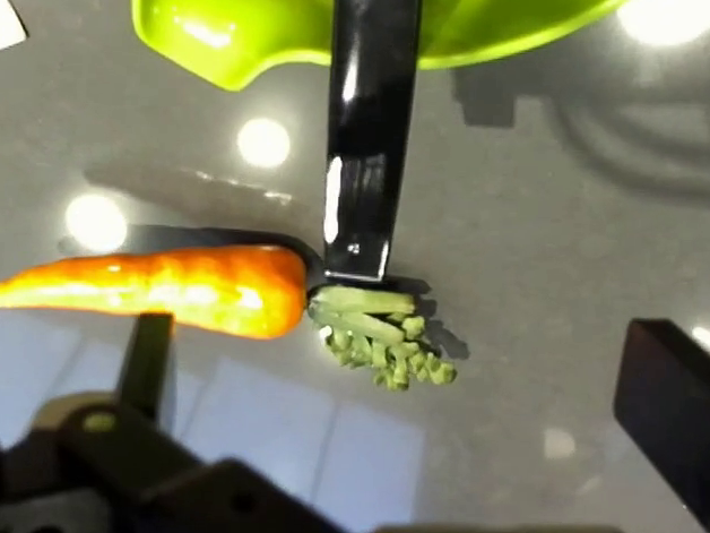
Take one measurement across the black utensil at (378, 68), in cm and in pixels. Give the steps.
Real size ≈ 2.0 cm
Edge pixels: (331, 66), (415, 70)
Apparent size = √((415 - 331)² + (70 - 66)²) = 84 px
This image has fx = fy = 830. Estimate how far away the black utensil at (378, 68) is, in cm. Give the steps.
Distance from the camera = focal length × real size / apparent size = 830 × 2.0 / 84 = 19.8 cm
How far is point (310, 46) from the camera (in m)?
0.22
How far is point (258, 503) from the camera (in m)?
0.09
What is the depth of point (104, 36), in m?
0.34
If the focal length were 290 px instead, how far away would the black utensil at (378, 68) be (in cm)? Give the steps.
Distance from the camera = focal length × real size / apparent size = 290 × 2.0 / 84 = 6.9 cm
